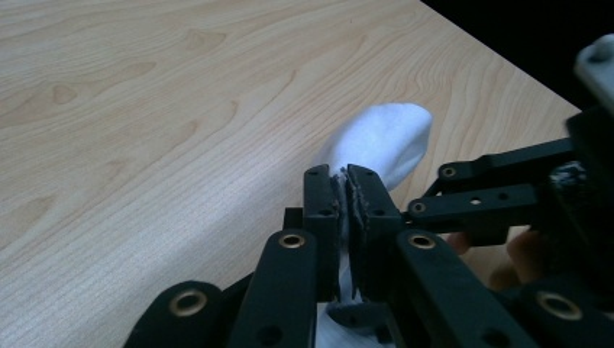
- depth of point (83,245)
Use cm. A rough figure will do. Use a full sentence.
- The camera is separated from point (83,245) by 14 centimeters.
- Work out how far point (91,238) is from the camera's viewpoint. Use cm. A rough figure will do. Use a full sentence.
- The z-distance from the camera to point (91,238) is 14 centimeters.
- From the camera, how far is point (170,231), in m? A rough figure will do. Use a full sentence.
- From the lens, point (170,231) is about 0.16 meters away.
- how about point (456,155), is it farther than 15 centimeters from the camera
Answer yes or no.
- yes
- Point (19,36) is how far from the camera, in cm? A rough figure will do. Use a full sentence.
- Looking through the camera, point (19,36) is about 19 centimeters away.
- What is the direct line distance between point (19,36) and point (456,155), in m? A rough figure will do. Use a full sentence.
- The 3D distance between point (19,36) and point (456,155) comes to 0.31 meters.
